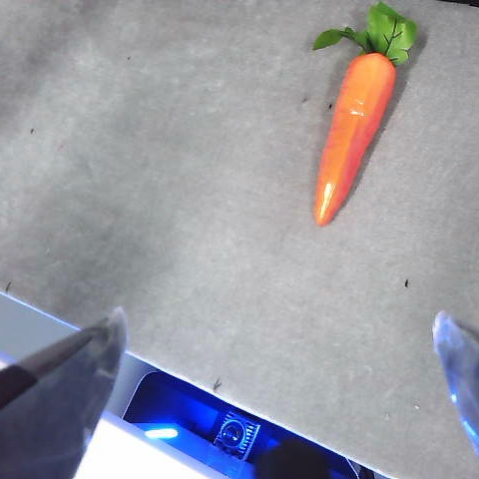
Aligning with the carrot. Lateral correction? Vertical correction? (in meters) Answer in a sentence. Move 0.083 m to the right and 0.088 m up to align with the carrot.
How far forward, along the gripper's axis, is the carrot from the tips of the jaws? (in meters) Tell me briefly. 0.279 m or so.
